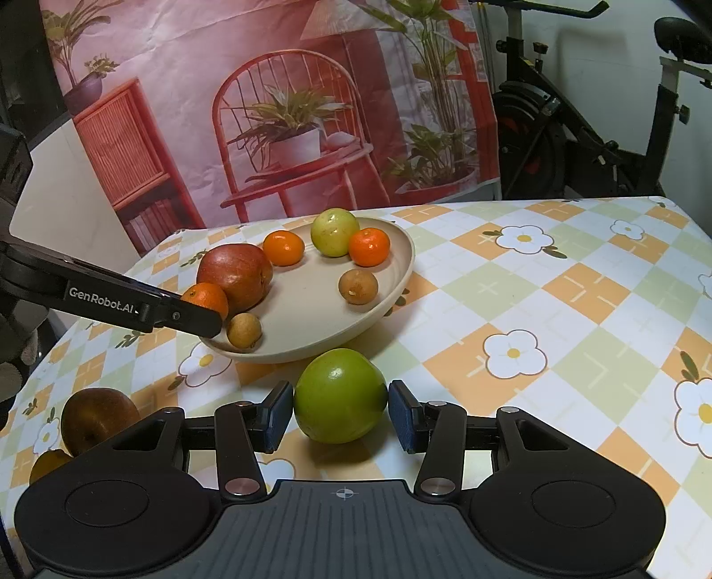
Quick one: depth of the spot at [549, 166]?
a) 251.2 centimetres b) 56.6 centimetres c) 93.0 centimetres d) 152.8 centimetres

c)

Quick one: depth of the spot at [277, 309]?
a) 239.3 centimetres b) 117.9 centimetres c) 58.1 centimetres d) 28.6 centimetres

d)

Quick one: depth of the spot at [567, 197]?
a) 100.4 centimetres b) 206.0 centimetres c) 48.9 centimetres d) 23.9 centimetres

a)

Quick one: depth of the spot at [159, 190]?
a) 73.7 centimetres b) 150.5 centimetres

a)

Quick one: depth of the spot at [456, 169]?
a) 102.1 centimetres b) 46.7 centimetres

a)

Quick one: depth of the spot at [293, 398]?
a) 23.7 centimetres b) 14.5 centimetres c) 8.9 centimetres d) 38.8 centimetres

b)

